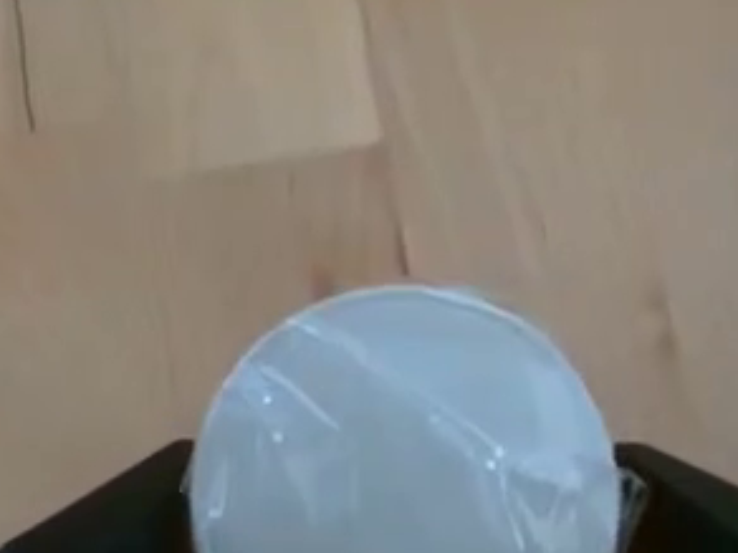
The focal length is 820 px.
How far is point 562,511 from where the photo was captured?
8.4cm

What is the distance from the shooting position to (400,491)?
0.275 feet

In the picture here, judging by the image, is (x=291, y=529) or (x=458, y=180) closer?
(x=291, y=529)

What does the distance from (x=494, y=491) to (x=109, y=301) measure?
0.307ft

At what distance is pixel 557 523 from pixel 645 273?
82mm

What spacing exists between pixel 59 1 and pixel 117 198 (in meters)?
0.042

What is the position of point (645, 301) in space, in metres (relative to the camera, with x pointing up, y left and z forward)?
(-0.005, -0.051, 0.153)

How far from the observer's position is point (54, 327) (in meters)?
0.151

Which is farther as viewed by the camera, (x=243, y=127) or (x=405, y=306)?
(x=243, y=127)

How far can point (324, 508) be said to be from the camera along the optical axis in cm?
8.4

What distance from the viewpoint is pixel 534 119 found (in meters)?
0.160

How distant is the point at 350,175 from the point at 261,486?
0.275 feet

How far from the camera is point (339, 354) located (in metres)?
0.088

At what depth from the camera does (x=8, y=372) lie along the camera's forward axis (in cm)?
14.9

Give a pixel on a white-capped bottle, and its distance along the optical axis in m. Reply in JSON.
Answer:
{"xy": [403, 496], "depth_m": 0.084}

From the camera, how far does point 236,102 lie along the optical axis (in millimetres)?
160

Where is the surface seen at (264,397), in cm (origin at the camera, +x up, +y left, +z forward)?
(-1.3, 1.1, 8.7)

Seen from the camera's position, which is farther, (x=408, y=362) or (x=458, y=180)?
(x=458, y=180)
